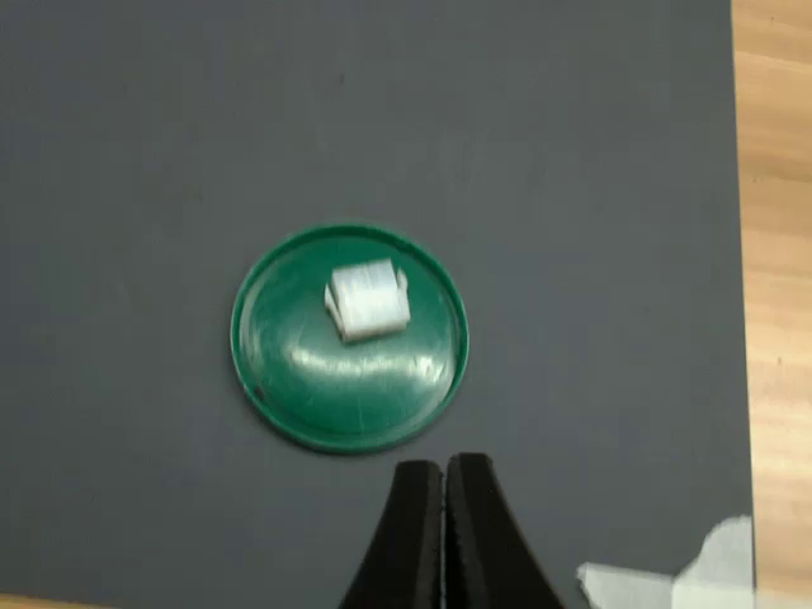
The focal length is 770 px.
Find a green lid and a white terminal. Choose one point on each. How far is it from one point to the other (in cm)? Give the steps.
Green lid: pixel (339, 396), depth ≈ 28.0 cm
White terminal: pixel (364, 294), depth ≈ 28.9 cm
Difference across the image ≈ 3.8 cm
Depth difference = 28.9 − 28.0 = 0.9 cm
Straight-line distance = √(difference across the image² + depth difference²) = √(3.8² + 0.9²) = 3.9 cm
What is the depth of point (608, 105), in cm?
34.0
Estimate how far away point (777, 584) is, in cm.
27.6
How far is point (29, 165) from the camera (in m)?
0.300
